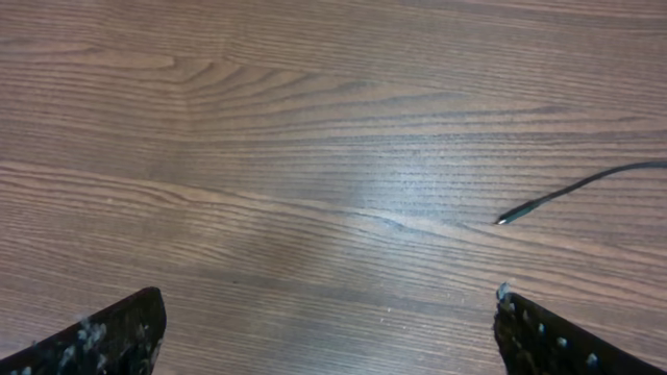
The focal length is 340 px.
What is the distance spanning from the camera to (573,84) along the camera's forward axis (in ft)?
1.03

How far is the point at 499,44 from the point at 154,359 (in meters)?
0.36

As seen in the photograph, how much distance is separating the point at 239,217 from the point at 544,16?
0.35m

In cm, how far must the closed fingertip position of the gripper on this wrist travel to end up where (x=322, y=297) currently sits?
21.2

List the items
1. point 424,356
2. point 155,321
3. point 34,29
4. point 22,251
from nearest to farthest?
point 155,321
point 424,356
point 22,251
point 34,29

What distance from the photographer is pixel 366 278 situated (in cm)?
29.9

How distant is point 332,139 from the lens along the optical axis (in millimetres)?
315

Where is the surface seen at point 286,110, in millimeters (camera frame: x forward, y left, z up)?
(319, 46, 73)

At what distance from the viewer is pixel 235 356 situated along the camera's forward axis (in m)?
0.29

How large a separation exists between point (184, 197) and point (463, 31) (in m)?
0.31

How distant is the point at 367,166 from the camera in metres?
0.31

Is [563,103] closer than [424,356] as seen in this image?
No

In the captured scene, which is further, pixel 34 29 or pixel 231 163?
pixel 34 29

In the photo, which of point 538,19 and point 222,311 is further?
point 538,19

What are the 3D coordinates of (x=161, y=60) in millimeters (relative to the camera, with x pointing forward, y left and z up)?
(329, 170, 125)

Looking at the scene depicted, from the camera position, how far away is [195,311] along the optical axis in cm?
29.9

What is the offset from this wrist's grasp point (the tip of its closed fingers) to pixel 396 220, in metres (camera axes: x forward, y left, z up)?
(0.209, -0.057, 0.005)

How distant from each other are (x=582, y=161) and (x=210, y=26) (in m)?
0.38

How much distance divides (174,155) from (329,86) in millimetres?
160

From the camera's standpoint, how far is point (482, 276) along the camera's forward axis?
0.972 ft

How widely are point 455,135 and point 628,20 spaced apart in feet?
0.67

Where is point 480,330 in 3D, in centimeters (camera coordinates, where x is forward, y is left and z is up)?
(29.1, -12.7, -12.3)

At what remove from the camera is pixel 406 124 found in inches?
12.38

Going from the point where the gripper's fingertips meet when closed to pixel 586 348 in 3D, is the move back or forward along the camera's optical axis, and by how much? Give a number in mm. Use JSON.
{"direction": "back", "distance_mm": 32}

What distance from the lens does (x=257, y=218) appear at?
307 mm

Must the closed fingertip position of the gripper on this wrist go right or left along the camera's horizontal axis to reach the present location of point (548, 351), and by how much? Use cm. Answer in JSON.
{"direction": "right", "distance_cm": 4.7}

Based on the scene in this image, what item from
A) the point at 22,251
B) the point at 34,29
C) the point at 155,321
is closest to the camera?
the point at 155,321
